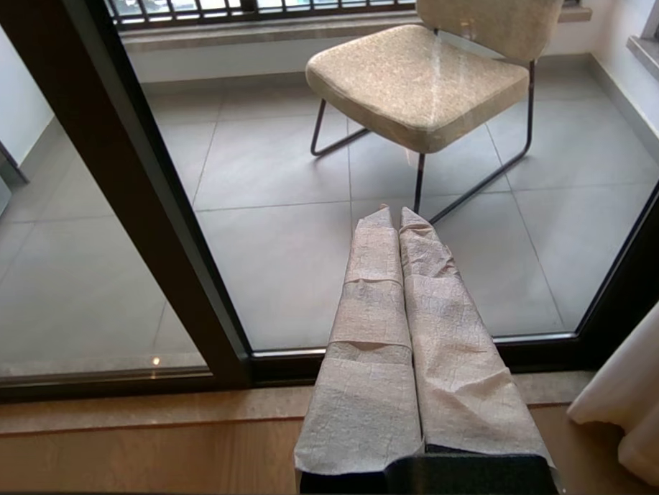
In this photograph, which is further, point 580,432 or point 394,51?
point 394,51

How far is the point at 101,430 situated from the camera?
47.98 inches

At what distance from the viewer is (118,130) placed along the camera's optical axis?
68.1 cm

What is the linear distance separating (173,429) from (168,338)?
0.900ft

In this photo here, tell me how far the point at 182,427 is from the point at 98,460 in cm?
20.5

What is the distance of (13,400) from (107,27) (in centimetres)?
109.6

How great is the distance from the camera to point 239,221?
1.616m

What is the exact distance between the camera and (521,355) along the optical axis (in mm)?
1210

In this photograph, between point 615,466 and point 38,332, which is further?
point 38,332

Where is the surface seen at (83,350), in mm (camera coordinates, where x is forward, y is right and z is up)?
(1394, -708, -300)

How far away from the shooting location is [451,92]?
4.447 ft

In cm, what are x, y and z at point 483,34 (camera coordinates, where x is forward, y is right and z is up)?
(150.1, 49.9, 68.3)

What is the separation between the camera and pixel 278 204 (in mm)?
1635

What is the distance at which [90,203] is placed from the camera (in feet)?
5.586

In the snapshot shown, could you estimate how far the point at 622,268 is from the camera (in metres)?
0.907

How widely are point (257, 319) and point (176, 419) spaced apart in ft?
1.102

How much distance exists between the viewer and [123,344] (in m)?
1.387

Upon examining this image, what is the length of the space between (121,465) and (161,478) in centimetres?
11.3

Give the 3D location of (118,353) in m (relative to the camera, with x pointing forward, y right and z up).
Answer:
(1.372, -0.598, -0.307)

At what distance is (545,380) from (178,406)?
968 mm
